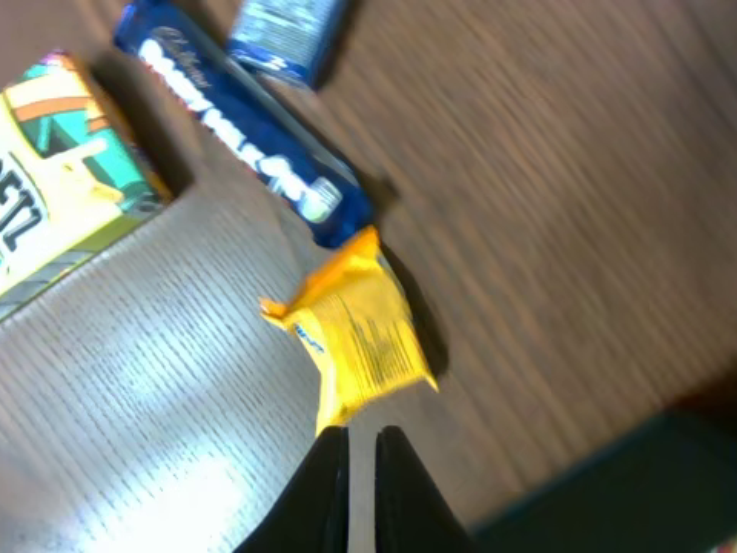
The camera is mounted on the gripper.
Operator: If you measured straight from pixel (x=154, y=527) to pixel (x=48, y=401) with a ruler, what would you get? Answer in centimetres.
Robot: 8.7 cm
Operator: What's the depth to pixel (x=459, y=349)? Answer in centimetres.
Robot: 24.1 cm
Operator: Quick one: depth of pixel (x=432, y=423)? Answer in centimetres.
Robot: 24.4 cm
